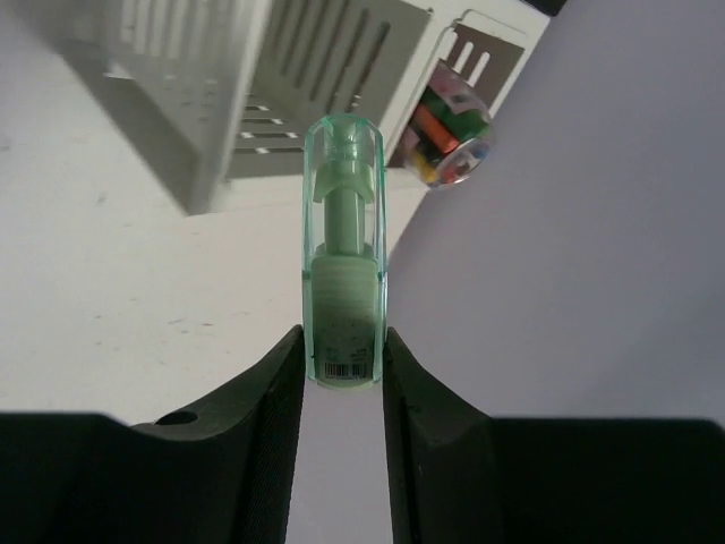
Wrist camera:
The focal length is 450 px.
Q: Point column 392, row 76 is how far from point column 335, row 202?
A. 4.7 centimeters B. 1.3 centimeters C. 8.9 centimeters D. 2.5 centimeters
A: C
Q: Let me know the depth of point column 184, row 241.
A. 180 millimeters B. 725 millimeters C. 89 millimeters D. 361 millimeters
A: D
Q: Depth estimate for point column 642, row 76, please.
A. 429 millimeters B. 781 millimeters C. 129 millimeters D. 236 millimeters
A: A
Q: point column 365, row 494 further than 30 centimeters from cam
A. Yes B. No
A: A
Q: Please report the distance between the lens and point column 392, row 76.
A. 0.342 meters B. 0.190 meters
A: B
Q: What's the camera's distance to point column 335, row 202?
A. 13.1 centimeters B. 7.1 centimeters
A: A
